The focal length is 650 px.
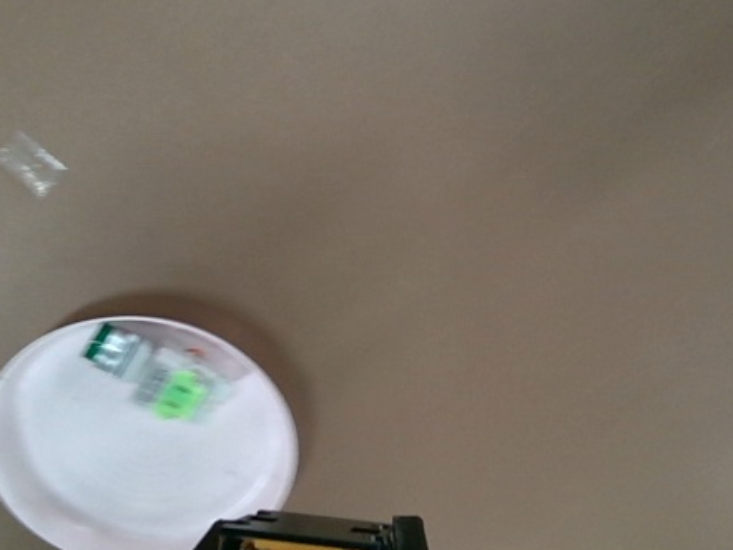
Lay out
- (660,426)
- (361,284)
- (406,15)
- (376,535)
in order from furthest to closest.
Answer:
(660,426), (361,284), (406,15), (376,535)

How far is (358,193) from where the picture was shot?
36.4 cm

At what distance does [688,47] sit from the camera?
35.6 centimetres

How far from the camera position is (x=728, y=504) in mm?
477

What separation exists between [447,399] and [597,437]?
0.374 ft

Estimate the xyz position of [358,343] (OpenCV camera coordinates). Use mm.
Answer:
(-5, 42, 396)

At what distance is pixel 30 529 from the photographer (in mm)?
392

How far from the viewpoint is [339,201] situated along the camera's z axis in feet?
1.20

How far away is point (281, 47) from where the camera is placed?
0.33 meters

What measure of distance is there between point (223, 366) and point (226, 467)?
0.259 ft

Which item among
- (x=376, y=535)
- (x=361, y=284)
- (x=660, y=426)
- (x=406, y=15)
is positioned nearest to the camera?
(x=376, y=535)

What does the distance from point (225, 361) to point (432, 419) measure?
141 millimetres

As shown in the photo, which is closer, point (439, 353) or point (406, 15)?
point (406, 15)

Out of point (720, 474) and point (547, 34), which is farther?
point (720, 474)

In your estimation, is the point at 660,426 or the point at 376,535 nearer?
the point at 376,535

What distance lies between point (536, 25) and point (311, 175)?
141mm

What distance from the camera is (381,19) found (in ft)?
1.10

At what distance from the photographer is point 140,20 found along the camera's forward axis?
1.055ft

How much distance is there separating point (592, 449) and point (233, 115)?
1.061 ft

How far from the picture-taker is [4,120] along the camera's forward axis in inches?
12.98

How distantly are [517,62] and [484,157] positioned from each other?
0.170 feet

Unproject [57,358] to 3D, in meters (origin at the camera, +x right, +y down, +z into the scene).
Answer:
(-0.182, 0.049, 0.372)

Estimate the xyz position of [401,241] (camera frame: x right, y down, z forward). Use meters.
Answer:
(0.020, -0.019, 0.376)
